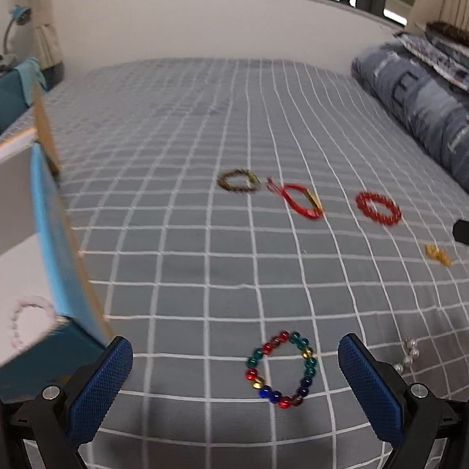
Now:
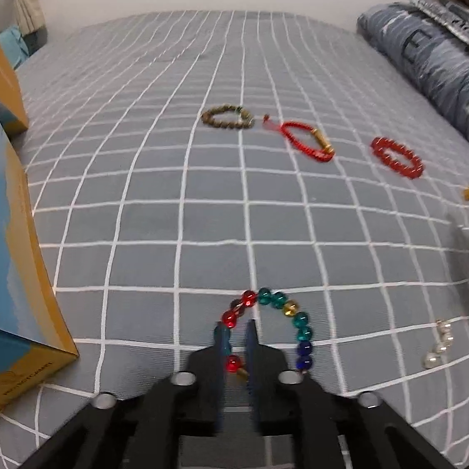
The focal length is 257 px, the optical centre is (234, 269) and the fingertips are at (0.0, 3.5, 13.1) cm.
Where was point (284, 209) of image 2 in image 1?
[283, 260]
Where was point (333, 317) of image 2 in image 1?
[318, 339]
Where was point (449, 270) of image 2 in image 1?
[417, 300]
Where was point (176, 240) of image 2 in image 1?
[204, 283]
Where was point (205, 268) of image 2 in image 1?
[227, 303]
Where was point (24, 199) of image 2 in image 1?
[72, 241]
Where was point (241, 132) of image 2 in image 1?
[250, 195]
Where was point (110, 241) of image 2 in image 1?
[153, 283]
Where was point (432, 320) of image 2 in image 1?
[400, 340]
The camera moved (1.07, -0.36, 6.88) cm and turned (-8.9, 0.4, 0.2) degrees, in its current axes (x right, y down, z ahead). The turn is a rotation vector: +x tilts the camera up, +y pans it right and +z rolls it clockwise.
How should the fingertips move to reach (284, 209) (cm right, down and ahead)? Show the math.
In image 1: (283, 260)
Lens distortion: too large to triangulate
Depth ≈ 19.7 cm
Right of the camera ≈ 4.0 cm
Down from the camera ≈ -4.8 cm
Offset = (right, down, depth) − fingertips = (4.0, -4.8, 19.7) − (0.0, 3.5, 13.1) = (4.0, -8.3, 6.6) cm
Would the fingertips close on that exact spot? no
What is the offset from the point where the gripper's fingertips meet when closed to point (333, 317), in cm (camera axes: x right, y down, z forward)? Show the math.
In image 1: (318, 339)
Lens distortion: too large to triangulate
Depth ≈ 15.8 cm
Right of the camera ≈ 6.5 cm
Down from the camera ≈ 3.2 cm
Offset = (right, down, depth) − fingertips = (6.5, 3.2, 15.8) − (0.0, 3.5, 13.1) = (6.5, -0.3, 2.7) cm
Would the fingertips close on that exact spot? no
